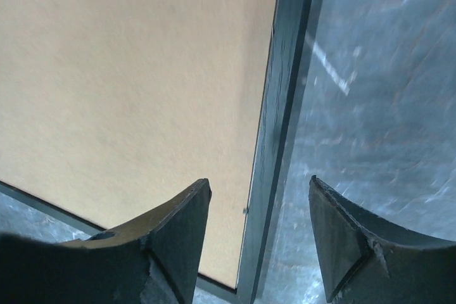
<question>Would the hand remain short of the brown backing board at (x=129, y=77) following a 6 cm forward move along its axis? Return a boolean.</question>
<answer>True</answer>
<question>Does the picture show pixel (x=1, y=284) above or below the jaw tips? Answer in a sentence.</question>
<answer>In the picture, pixel (x=1, y=284) is below the jaw tips.</answer>
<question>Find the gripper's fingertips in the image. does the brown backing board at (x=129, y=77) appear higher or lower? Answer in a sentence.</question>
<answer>In the image, the brown backing board at (x=129, y=77) appears higher than the gripper's fingertips.</answer>
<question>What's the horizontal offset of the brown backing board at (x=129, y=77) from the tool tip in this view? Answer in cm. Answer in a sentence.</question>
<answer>Lining my fingers up with the brown backing board at (x=129, y=77) takes a sideways move of 10.2 cm to the left.</answer>
